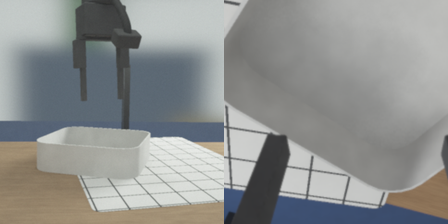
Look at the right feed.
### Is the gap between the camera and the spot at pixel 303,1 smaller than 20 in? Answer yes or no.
yes

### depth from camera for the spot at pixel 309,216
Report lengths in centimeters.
144.5 cm

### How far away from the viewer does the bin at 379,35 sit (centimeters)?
22.3 cm

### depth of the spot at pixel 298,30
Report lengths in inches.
9.0 in

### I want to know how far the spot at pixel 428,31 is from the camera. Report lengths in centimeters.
21.5 cm

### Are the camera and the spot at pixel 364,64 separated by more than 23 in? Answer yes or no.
no

